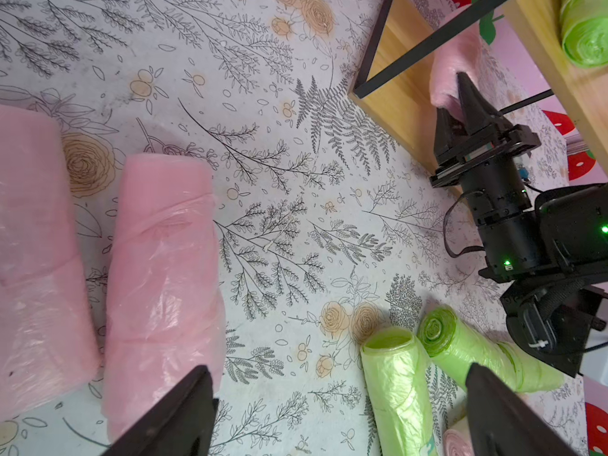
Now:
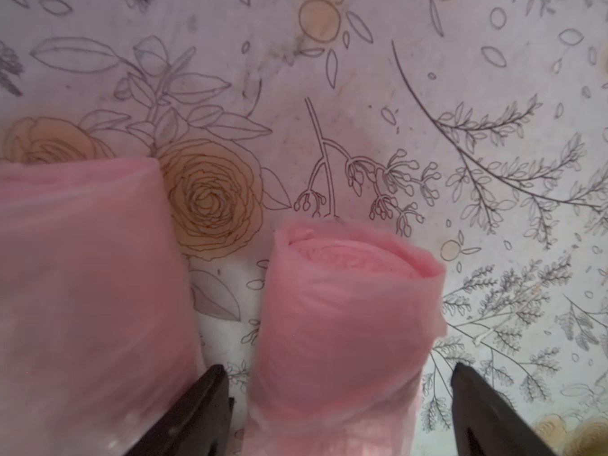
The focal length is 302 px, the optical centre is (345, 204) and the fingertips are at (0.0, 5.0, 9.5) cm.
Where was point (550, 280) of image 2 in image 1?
[295, 211]
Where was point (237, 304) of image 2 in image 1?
[99, 225]
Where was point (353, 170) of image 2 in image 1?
[167, 151]
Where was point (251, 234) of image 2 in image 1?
[107, 183]
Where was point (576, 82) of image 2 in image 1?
[272, 119]
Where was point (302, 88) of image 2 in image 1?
[134, 113]
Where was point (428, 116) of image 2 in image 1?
[203, 129]
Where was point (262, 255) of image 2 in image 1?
[115, 195]
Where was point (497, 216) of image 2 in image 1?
[254, 176]
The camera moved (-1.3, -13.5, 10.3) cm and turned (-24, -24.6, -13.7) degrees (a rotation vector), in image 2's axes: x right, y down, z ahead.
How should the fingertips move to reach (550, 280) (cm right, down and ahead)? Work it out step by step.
Same point in image 1: (295, 211)
Lens distortion: small
Without the rotation = (295, 211) rotated by (24, 24.6, 13.7) degrees = (446, 79)
Disparity in y = 79 − 280 = -201 px
Pixels from centre = 79 − 204 = -125 px
Depth = (focal length × move down − pixels from centre × move ahead) / disparity = (302 × (-13.5) − (-125) × 10.3) / (-201) = (-4077 − (-1287.5)) / (-201) = -2789.5 / (-201) = 13.9 cm
Right of the camera ≈ 9.4 cm
Down from the camera ≈ 3.3 cm
From the fingertips = (right, down, depth) − fingertips = (9.4, 3.3, 13.9) − (0.0, 5.0, 9.5) = (9.4, -1.7, 4.4) cm
Between the fingers? no
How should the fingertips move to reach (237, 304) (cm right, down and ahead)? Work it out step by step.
Same point in image 1: (99, 225)
Lens distortion: small
Without the rotation = (99, 225) rotated by (24, 24.6, 13.7) degrees = (271, 64)
Disparity in y = 64 − 304 = -240 px
Pixels from centre = 64 − 204 = -140 px
Depth = (focal length × move down − pixels from centre × move ahead) / disparity = (302 × (-13.5) − (-140) × 10.3) / (-240) = (-4077 − (-1442)) / (-240) = -2635 / (-240) = 11.0 cm
Right of the camera ≈ -3.9 cm
Down from the camera ≈ 3.4 cm
From the fingertips = (right, down, depth) − fingertips = (-3.9, 3.4, 11.0) − (0.0, 5.0, 9.5) = (-3.9, -1.6, 1.5) cm
Between the fingers? no
